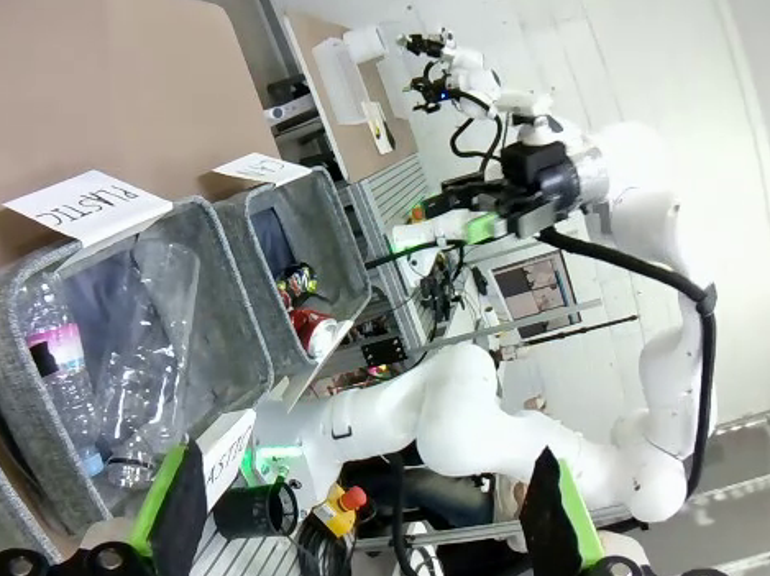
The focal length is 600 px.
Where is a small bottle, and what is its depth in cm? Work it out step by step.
Pixel: (343, 502)
Edges: (326, 526), (358, 488)
Size in the image = sqrt((358 - 326)^2 + (526 - 488)^2) = 50 px
Real size ≈ 9.2 cm
Distance from the camera = focal length * real size / size in the image = 600 * 9.2 / 50 = 110.4 cm
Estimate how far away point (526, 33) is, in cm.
291.8
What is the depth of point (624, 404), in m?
3.494
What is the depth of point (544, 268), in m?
2.656
